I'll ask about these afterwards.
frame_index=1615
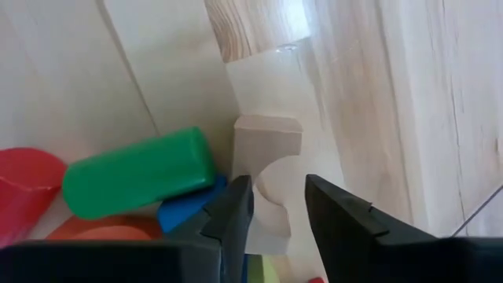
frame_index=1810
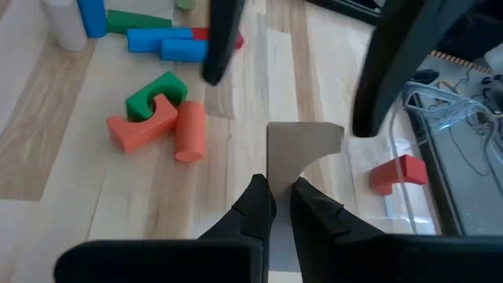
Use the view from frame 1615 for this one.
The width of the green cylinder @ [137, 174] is 3 cm.
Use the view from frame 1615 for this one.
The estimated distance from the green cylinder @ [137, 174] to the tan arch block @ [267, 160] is 6 cm.
